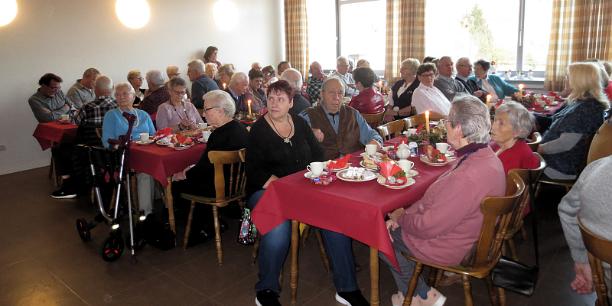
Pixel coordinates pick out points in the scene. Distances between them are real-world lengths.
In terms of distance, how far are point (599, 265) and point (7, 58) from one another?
255 inches

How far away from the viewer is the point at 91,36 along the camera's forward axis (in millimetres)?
6090

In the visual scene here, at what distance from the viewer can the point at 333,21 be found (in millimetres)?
9734

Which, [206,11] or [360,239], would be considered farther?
[206,11]

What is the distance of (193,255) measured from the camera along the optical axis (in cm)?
287

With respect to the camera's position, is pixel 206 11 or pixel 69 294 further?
pixel 206 11

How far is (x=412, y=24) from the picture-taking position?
8.10 m

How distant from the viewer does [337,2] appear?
9508mm

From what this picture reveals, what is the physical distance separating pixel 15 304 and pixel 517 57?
27.2 feet

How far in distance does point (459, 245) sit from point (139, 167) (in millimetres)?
2348

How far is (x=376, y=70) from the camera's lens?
9.27m

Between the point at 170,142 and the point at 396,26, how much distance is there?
651 cm

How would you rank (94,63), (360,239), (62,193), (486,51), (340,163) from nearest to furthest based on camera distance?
1. (360,239)
2. (340,163)
3. (62,193)
4. (94,63)
5. (486,51)

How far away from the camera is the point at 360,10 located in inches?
365

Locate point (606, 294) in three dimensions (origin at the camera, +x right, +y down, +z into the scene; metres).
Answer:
(1.27, 0.60, 1.69)

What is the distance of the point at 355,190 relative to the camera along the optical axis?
1860 mm

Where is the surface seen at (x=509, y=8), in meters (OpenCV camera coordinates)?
(3.85, -2.74, 7.54)

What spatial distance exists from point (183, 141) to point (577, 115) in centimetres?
298

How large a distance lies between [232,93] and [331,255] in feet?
9.97

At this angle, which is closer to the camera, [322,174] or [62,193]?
[322,174]

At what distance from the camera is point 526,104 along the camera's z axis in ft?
14.4

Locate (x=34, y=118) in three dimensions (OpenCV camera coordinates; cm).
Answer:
(-385, -48, 566)

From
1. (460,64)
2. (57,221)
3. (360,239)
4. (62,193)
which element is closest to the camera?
(360,239)
